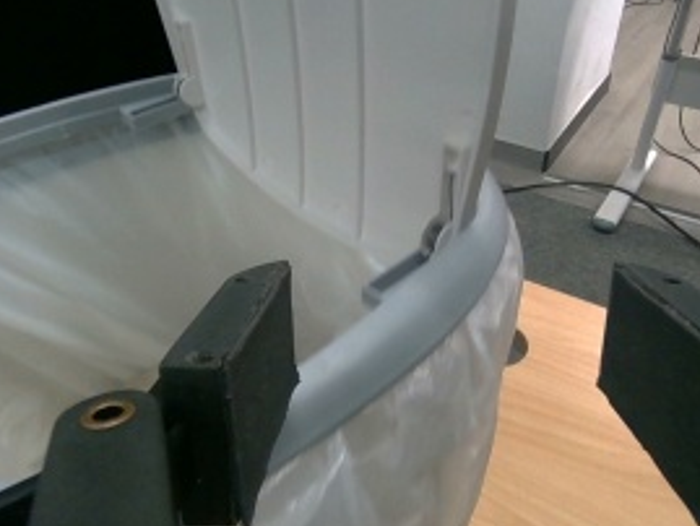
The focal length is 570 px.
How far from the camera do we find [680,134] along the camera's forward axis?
1.944 meters

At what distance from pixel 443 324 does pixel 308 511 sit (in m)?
0.051

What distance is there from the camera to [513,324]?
0.488 ft

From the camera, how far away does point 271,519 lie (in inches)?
4.22

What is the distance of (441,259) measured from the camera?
14.3 cm

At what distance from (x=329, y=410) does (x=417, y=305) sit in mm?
33

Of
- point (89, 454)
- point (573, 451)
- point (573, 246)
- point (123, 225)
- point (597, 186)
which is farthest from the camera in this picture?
point (597, 186)

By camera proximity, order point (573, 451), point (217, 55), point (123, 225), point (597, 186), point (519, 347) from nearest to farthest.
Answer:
point (217, 55) → point (123, 225) → point (573, 451) → point (519, 347) → point (597, 186)

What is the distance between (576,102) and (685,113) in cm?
53.3

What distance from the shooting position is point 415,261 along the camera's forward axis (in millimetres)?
148

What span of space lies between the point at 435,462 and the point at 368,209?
8.9 centimetres

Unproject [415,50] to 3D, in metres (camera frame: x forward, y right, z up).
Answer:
(0.143, 0.017, 0.054)

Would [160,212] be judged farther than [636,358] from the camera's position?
Yes

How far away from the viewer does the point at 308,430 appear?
11.4cm

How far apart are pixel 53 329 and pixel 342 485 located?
18.3 centimetres

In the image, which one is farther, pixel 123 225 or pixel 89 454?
pixel 123 225

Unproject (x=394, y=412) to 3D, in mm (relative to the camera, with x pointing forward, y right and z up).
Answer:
(123, 10, -33)

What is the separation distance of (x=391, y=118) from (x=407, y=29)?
2.6 cm

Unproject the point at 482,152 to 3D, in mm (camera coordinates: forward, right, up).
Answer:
(139, 33, 28)

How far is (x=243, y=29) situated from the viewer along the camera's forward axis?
20.3 centimetres

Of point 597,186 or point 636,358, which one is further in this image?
point 597,186

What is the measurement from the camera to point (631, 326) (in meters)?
0.084

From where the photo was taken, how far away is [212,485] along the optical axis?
7.2cm
